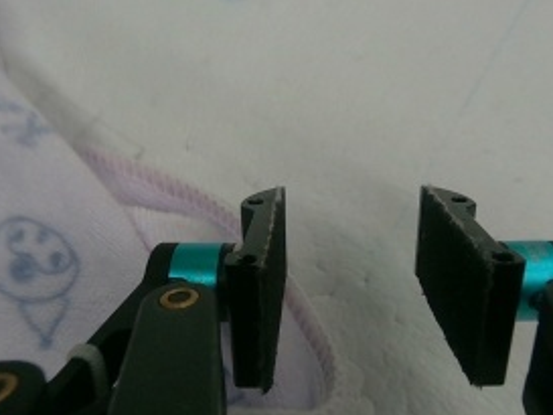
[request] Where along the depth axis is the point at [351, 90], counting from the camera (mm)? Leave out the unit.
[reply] 162
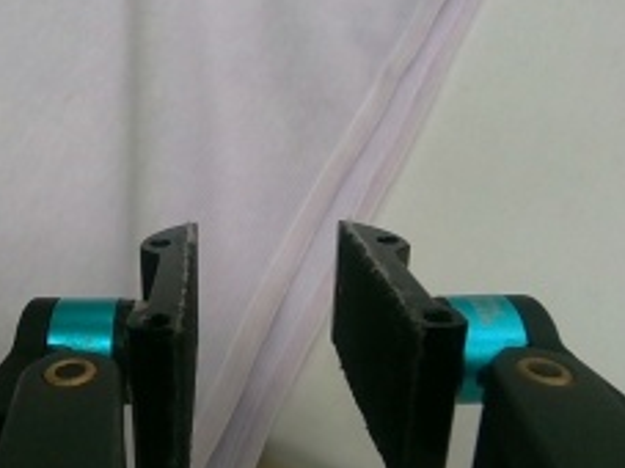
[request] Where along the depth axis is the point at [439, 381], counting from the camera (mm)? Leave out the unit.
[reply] 74
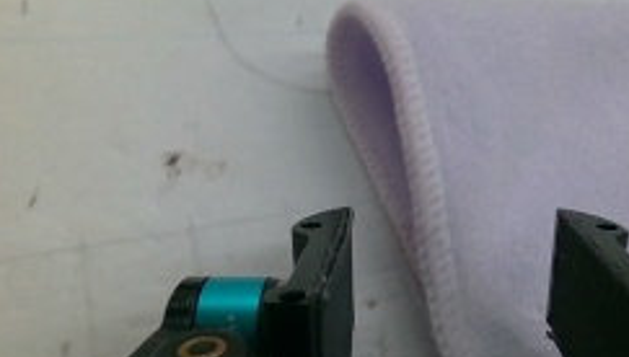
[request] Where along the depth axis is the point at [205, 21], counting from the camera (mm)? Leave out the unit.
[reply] 156
